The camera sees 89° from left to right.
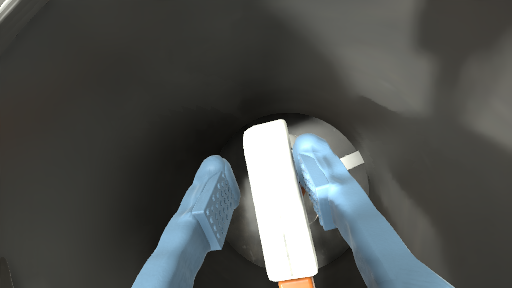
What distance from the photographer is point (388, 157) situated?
10.19 inches

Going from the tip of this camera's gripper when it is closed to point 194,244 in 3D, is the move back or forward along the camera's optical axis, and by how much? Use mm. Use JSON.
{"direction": "back", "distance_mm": 37}

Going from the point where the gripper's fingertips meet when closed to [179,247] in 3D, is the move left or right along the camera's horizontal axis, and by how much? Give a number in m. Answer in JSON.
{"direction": "left", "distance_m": 0.031}

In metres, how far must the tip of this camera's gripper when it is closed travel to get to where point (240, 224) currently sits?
0.28

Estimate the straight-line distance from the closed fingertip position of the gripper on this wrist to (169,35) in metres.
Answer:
0.10

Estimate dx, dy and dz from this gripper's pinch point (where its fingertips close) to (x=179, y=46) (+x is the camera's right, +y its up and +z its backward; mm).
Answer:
(-55, 78, -36)

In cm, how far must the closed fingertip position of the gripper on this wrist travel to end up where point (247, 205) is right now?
27.0

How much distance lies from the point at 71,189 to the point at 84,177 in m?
0.01

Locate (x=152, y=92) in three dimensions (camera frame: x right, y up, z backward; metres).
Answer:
(-0.077, 0.039, -0.195)

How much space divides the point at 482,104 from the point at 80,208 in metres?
0.23

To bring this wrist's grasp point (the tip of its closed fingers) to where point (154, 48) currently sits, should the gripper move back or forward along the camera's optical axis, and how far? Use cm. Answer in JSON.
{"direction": "forward", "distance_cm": 2.6}

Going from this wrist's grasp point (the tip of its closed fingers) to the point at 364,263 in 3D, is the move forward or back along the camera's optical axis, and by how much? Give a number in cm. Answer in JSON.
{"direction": "back", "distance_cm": 6.5}

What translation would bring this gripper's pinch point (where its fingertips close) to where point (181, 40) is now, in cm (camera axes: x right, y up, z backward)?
(-5.2, 8.0, -3.2)

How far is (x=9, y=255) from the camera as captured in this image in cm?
12.7

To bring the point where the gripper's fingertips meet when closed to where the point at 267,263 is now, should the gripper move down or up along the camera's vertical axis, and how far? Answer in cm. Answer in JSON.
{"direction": "down", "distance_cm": 4.2}

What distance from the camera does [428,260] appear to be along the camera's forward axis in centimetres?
18.0

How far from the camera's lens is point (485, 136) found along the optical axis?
0.12 meters

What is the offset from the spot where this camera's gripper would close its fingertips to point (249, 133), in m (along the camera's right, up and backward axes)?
(-0.008, 0.019, -0.003)

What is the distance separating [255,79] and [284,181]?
0.16 metres

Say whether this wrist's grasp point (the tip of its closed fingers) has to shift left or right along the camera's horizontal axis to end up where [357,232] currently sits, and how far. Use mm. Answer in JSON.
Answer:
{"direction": "right", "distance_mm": 24}
